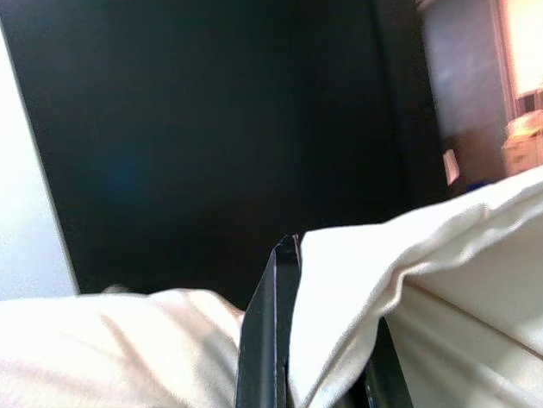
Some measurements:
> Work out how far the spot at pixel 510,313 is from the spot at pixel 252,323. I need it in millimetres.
Close to 65mm.
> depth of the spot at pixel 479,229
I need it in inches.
Depth: 2.8in.
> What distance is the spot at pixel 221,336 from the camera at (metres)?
That's 0.104m.
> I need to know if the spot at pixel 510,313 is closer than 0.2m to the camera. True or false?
true
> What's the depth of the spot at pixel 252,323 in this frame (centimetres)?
I'd say 7.3cm.
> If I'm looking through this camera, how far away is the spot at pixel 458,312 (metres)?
About 0.090m from the camera.
